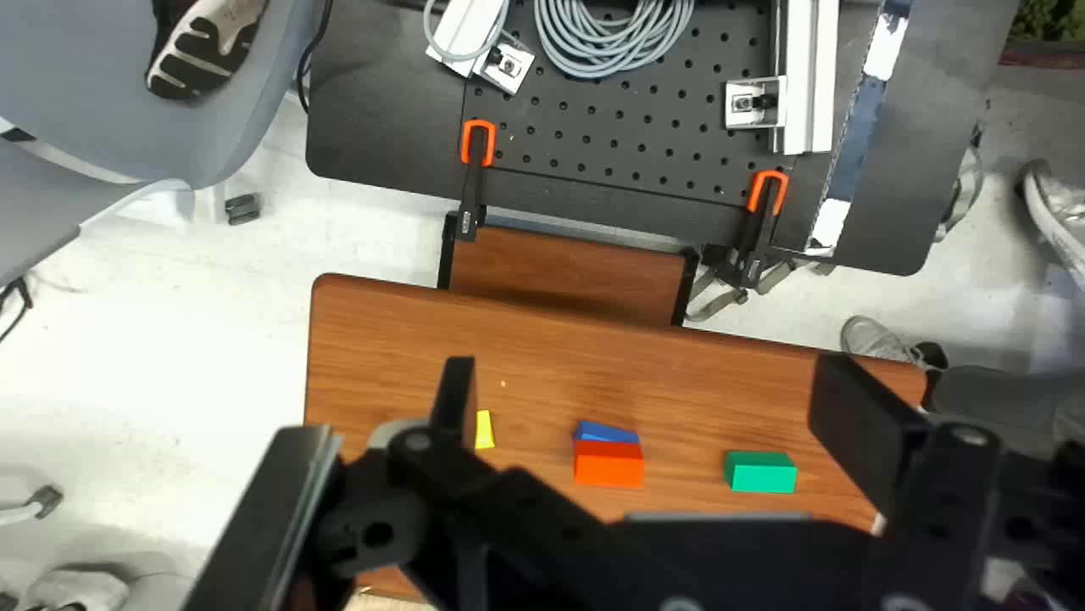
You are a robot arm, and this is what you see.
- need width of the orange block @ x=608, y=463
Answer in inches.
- 1.6 in
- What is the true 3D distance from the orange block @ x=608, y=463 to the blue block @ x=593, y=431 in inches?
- 1.6 in
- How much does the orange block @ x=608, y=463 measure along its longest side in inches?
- 2.6 in
